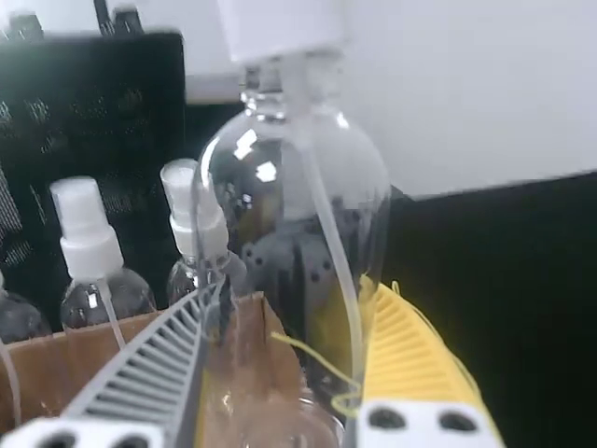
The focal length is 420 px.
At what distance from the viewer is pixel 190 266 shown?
206 millimetres

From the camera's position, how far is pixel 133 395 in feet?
0.275

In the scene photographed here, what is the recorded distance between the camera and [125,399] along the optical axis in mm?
82

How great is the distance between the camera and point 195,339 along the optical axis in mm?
99

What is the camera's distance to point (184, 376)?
0.294ft

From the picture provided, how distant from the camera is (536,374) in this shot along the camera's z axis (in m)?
0.281

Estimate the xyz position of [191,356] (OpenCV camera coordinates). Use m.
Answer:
(-0.021, 0.031, 0.094)

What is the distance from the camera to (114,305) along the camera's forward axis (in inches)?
7.62

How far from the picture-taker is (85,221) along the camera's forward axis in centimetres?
17.4

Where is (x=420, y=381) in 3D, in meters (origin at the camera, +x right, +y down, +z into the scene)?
(0.026, 0.032, 0.084)

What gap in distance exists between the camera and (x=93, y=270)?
0.592 ft
